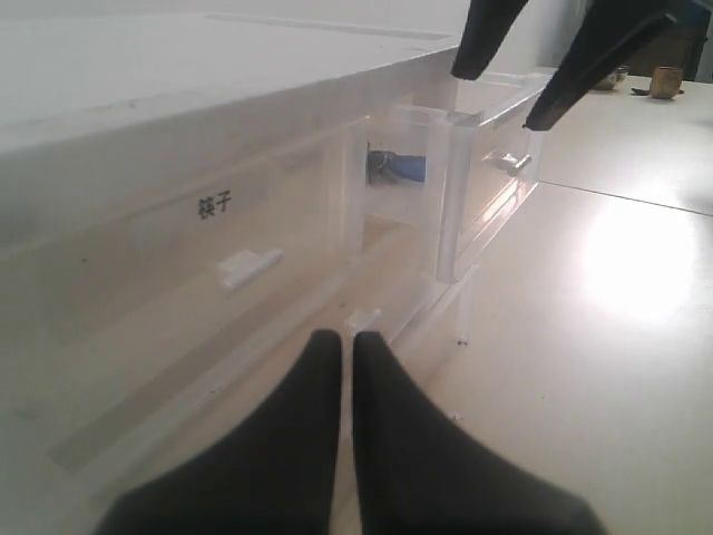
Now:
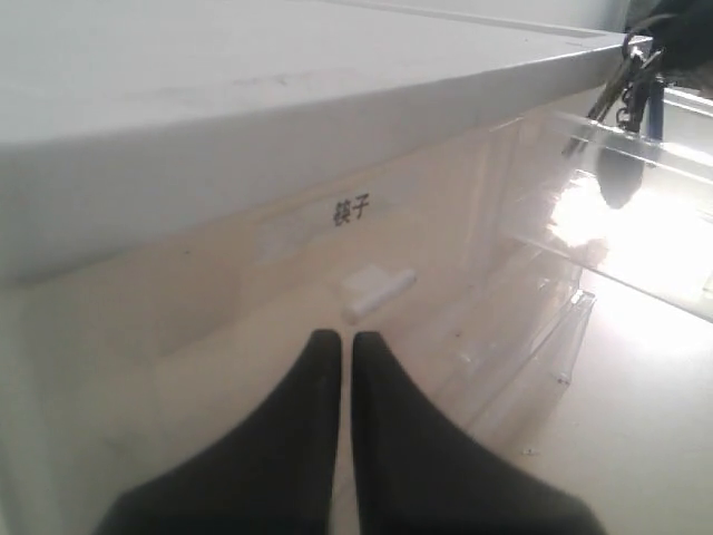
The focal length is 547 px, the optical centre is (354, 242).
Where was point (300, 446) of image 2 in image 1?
on the gripper
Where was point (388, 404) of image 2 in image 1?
on the gripper
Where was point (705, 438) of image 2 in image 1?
[615, 399]
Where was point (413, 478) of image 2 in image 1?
on the gripper
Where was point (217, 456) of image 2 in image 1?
on the gripper
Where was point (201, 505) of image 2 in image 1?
on the gripper
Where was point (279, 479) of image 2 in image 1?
on the gripper
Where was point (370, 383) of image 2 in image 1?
on the gripper
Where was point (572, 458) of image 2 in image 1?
[490, 422]
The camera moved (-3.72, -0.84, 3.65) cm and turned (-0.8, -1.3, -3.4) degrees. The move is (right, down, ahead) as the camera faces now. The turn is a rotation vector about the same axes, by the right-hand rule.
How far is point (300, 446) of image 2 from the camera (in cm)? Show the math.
Same point in image 1: it moves with the camera, so can't triangulate
Depth ≈ 7.0 cm
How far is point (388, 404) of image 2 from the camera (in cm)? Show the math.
Same point in image 1: it moves with the camera, so can't triangulate
Depth ≈ 8.2 cm
